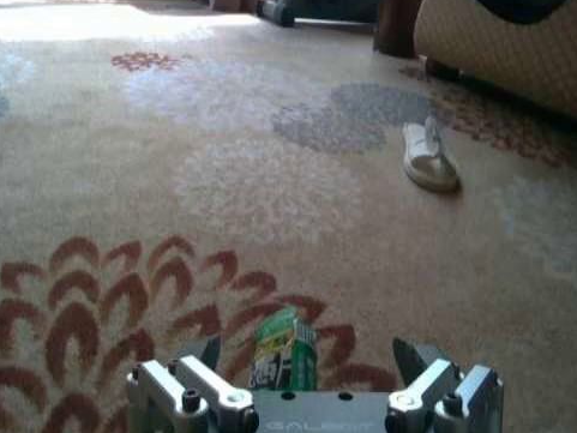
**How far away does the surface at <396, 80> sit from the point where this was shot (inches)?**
Roughly 54.6 inches.

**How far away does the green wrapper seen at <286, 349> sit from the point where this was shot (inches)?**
Roughly 13.5 inches.

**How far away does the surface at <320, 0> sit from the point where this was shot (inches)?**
Roughly 89.9 inches.

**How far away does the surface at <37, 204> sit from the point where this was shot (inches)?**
Roughly 22.1 inches.

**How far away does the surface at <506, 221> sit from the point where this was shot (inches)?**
Roughly 26.7 inches.

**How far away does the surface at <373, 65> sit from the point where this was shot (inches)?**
Roughly 60.7 inches.

